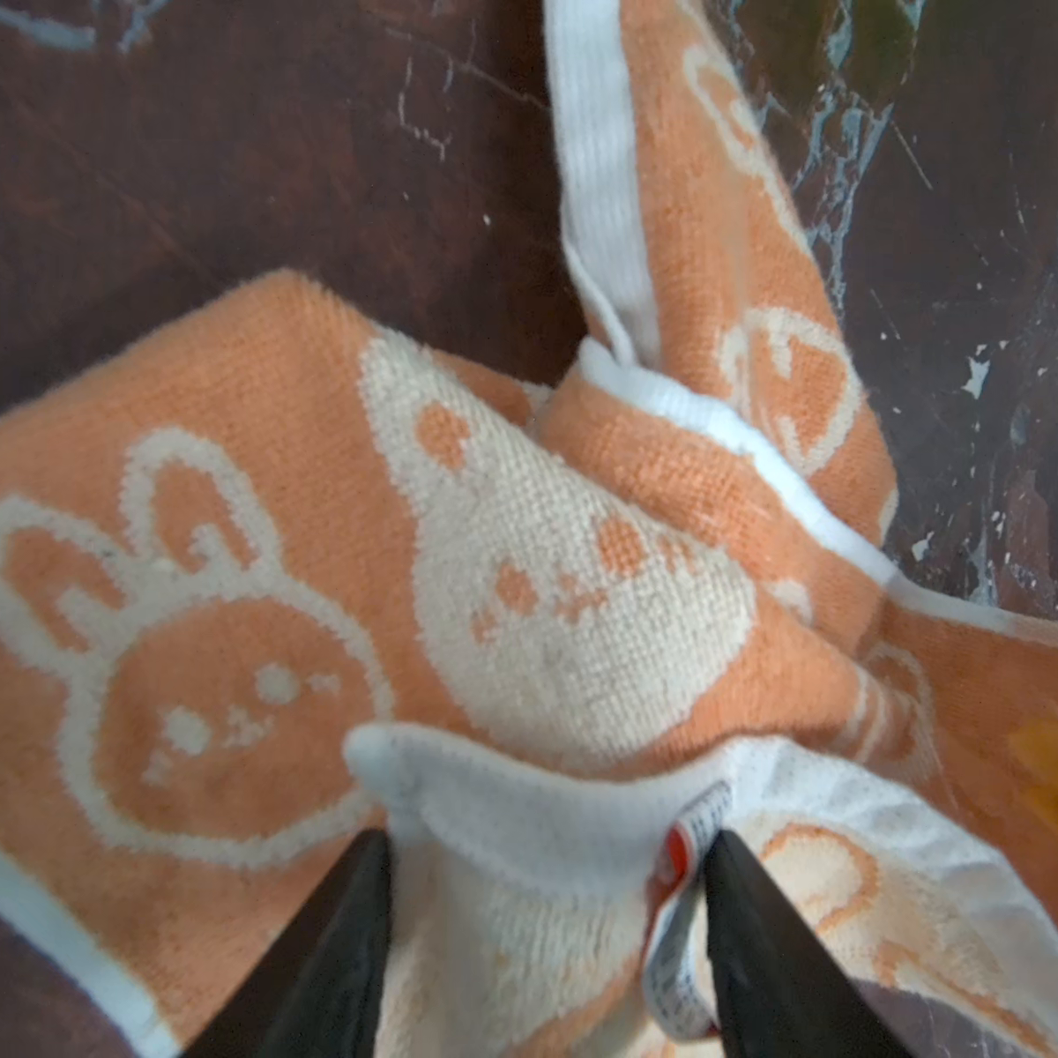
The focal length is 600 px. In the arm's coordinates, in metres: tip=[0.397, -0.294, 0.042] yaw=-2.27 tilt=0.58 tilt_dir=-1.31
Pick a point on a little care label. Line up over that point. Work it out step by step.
Little care label: pixel (679, 935)
Where the gripper would land: (547, 870)
Offset right in the image ≈ 0.016 m
Offset up in the image ≈ -0.005 m
Image right, in the arm's axes = (cos(yaw), sin(yaw)) = (cos(-2.27), sin(-2.27)) = (-0.644, -0.765)
Image up, in the arm's axes = (-sin(yaw), cos(yaw)) = (0.765, -0.644)
Move = offset right * image right + offset up * image up = 0.016 * (-0.644, -0.765) + (-0.005) * (0.765, -0.644) = (-0.014, -0.009) m
New position = tip + move = (0.397, -0.294) + (-0.014, -0.009) = (0.383, -0.303) m
Length of the move = sqrt((-0.014)^2 + (-0.009)^2) = 0.017 m
Lined up before moving (within 0.02 m)? 0.017 < 0.02, so yes
